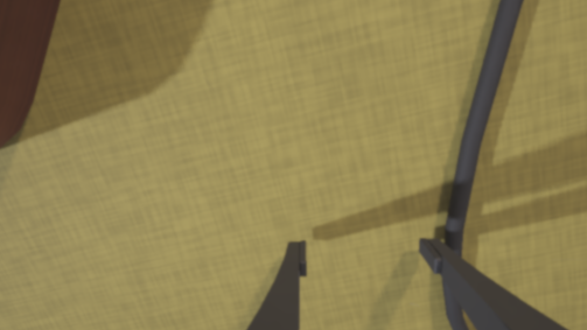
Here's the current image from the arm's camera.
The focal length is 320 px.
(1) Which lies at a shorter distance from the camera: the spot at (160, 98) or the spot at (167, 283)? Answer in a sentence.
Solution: The spot at (160, 98) is nearer the lens.
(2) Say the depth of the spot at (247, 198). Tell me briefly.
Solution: About 12.2 cm from the camera.
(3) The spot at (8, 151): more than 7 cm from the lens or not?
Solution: Yes
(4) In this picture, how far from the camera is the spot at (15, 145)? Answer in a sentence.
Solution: Its depth is about 12.0 cm.
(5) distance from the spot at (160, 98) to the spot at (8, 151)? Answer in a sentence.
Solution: I get 6.3 cm.
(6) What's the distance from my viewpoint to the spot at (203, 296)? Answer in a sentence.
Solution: The depth is 13.5 cm.
